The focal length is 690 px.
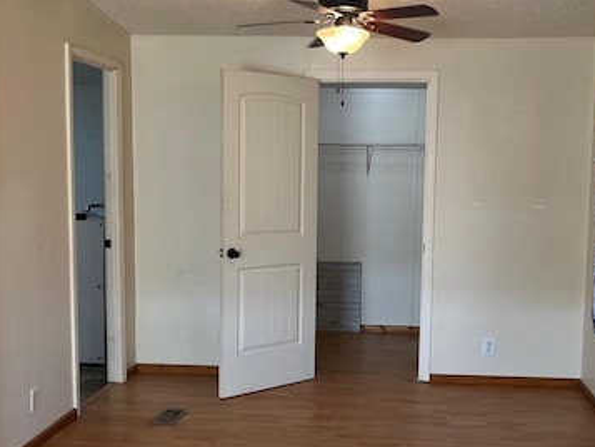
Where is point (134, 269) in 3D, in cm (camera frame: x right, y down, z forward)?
(-112, 32, 485)

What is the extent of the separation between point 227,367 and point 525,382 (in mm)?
2020

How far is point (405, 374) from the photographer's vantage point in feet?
16.1

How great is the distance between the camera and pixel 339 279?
21.1 ft

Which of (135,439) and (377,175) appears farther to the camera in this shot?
(377,175)

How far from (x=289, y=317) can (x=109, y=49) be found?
6.65 feet

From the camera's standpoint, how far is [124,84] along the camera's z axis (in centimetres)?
468

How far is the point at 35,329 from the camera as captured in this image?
137 inches

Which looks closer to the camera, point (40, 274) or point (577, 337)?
point (40, 274)

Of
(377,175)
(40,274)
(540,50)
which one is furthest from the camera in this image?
(377,175)

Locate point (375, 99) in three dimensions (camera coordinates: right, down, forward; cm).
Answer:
(73, -115, 642)

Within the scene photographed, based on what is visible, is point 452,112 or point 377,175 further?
point 377,175

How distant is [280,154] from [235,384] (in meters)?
1.49

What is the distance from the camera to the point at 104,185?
491cm

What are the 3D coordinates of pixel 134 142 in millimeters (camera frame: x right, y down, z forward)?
(-1099, -542, 4826)

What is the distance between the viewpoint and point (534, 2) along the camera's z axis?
146 inches

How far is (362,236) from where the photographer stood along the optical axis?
21.3ft

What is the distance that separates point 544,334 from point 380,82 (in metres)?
2.04

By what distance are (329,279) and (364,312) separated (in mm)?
467

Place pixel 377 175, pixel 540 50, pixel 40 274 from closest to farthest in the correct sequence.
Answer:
1. pixel 40 274
2. pixel 540 50
3. pixel 377 175

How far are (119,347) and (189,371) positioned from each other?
527mm

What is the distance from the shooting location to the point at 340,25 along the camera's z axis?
3.19m

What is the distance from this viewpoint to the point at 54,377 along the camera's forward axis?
371 cm
